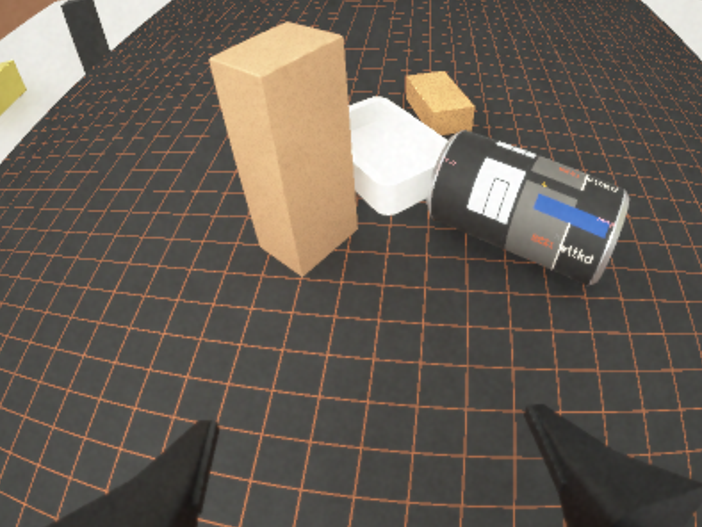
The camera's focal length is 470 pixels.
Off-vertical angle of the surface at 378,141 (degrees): 90
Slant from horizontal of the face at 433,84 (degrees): 0
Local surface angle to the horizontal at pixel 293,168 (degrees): 90
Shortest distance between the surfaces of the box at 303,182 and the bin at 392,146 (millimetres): 22
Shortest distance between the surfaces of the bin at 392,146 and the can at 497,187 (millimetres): 5
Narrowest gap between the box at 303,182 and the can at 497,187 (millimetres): 47
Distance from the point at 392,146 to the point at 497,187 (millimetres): 134
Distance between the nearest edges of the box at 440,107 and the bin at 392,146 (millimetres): 20
